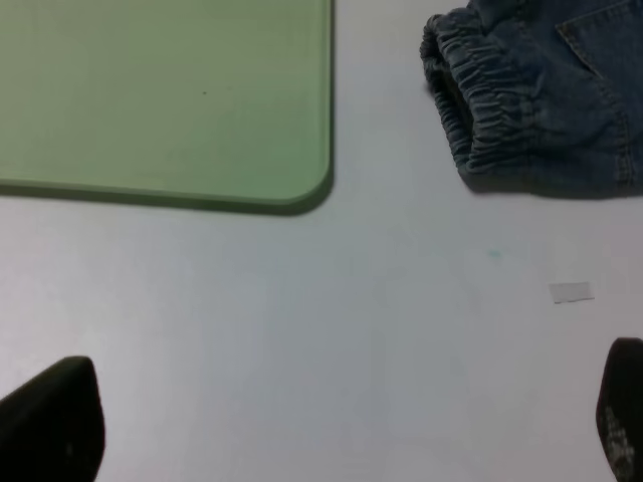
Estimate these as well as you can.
Q1. The surface at (x=116, y=35) and the surface at (x=63, y=386): which one is nearer to the camera?
A1. The surface at (x=63, y=386)

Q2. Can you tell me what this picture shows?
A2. A pale tabletop holds a green tray at the upper left and a folded dark denim garment at the upper right, with dark gripper fingers at the lower corners.

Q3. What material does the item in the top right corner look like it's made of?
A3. It seems to be made of dark blue denim.

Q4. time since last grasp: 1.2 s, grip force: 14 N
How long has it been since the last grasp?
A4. 1.2 s

